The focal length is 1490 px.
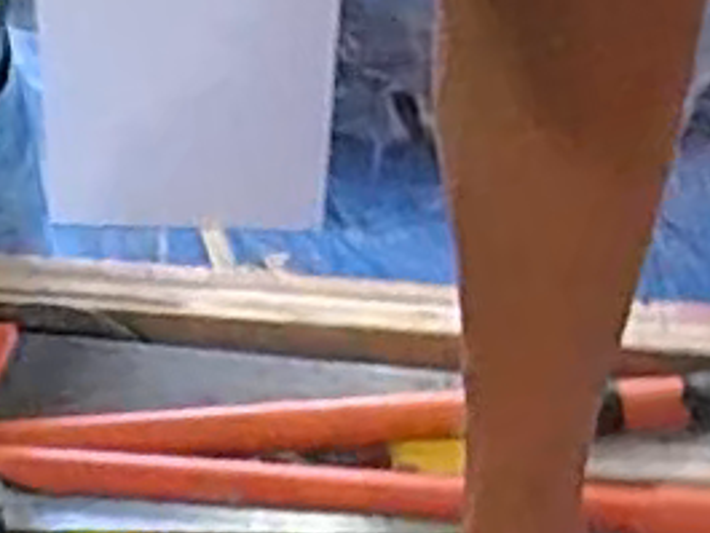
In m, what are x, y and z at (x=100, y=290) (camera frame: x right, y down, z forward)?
(-0.109, 0.010, 0.640)

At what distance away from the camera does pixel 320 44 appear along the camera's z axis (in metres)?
1.483

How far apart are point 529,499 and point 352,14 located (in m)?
1.061

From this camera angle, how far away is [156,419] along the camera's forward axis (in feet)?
2.033

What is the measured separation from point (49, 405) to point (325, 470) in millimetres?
117

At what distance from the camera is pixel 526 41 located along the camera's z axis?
36.6cm

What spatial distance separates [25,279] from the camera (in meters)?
0.643

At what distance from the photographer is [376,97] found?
1.584 meters

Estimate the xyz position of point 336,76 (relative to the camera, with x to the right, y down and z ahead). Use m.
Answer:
(-0.020, -0.198, 1.540)

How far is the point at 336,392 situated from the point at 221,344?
0.174ft

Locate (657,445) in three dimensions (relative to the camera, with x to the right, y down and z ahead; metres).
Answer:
(0.122, 0.072, 0.607)

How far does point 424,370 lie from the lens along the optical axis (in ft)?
2.060

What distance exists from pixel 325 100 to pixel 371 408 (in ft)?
3.084

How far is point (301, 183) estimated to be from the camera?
5.124ft

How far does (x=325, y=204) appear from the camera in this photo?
1615mm

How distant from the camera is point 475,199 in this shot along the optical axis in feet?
1.377
